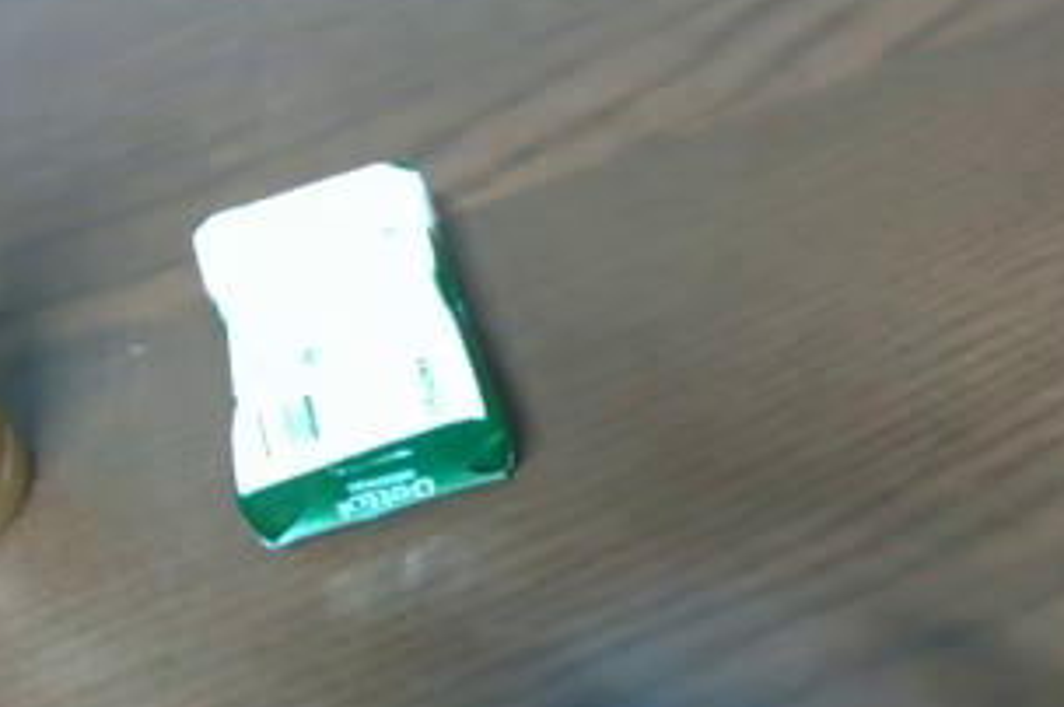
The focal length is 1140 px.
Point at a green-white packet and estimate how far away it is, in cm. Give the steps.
Location: (365, 421)
Edge pixels: (236, 384), (463, 313)
Size in the image = √((463 - 236)² + (384 - 313)²) = 238 px
Real size ≈ 5.1 cm
Depth = focal length × real size / size in the image = 1140 × 5.1 / 238 = 24.4 cm
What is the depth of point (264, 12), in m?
0.375
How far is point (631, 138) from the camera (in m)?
0.316
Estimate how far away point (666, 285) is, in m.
0.282
